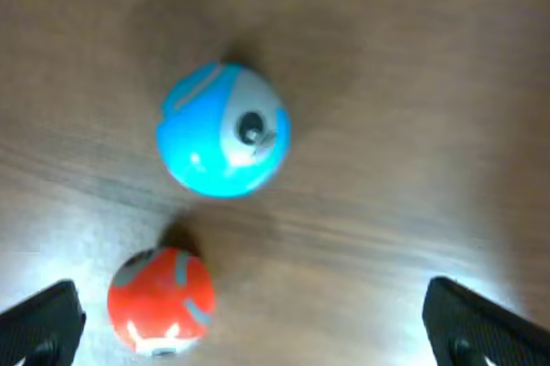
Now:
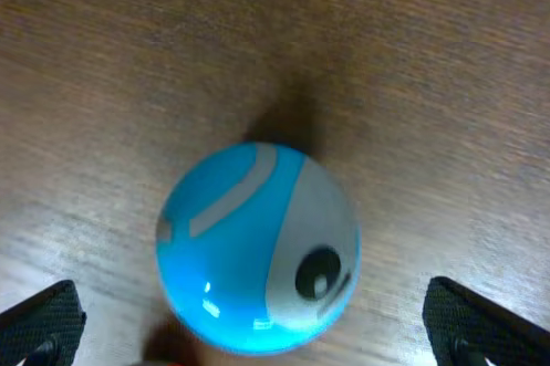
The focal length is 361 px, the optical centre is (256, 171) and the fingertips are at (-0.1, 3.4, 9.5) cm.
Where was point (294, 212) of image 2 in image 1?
[236, 92]
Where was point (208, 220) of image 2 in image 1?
[183, 102]
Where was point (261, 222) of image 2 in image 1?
[216, 99]
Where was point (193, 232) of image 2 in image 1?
[175, 109]
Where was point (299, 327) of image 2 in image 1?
[246, 164]
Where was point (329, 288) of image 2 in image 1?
[258, 135]
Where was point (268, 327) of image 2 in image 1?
[226, 168]
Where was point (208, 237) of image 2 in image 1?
[183, 110]
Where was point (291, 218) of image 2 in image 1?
[234, 95]
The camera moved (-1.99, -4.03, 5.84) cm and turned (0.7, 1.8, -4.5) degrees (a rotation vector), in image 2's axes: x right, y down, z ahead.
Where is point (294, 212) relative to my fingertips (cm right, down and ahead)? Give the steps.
Match in image 1: (236, 92)
Lens distortion: small
Corrected for the turn = (236, 92) rotated by (-0.7, -1.8, 4.5) degrees = (231, 95)
Disparity in y = 95 − 212 = -117 px
Pixels from centre = 95 − 171 = -76 px
Depth = (focal length × move down − pixels from centre × move ahead) ÷ disparity = (361 × (-4.03) − (-76) × 5.84) ÷ (-117) = (-1454.83 − (-443.84)) ÷ (-117) = -1010.99 ÷ (-117) = 8.6 cm
Right of the camera = (x − centre x) × depth ÷ focal length = (294 − 256) × 8.6 ÷ 361 = 0.9 cm
Down from the camera = (y − centre y) × depth ÷ focal length = (212 − 171) × 8.6 ÷ 361 = 1.0 cm
From the fingertips = (right, down, depth) − fingertips = (0.9, 1.0, 8.6) − (-0.1, 3.4, 9.5) = (1.0, -2.4, -0.9) cm
Between the fingers? no
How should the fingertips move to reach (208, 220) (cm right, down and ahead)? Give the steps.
Match in image 1: (183, 102)
Lens distortion: small
Corrected for the turn = (183, 102) rotated by (-0.7, -1.8, 4.5) degrees = (177, 100)
Disparity in y = 100 − 220 = -120 px
Pixels from centre = 100 − 171 = -71 px
Depth = (focal length × move down − pixels from centre × move ahead) ÷ disparity = (361 × (-4.03) − (-71) × 5.84) ÷ (-120) = (-1454.83 − (-414.64)) ÷ (-120) = -1040.19 ÷ (-120) = 8.7 cm
Right of the camera = (x − centre x) × depth ÷ focal length = (208 − 256) × 8.7 ÷ 361 = -1.2 cm
Down from the camera = (y − centre y) × depth ÷ focal length = (220 − 171) × 8.7 ÷ 361 = 1.2 cm
From the fingertips = (right, down, depth) − fingertips = (-1.2, 1.2, 8.7) − (-0.1, 3.4, 9.5) = (-1.1, -2.2, -0.8) cm
Between the fingers? no
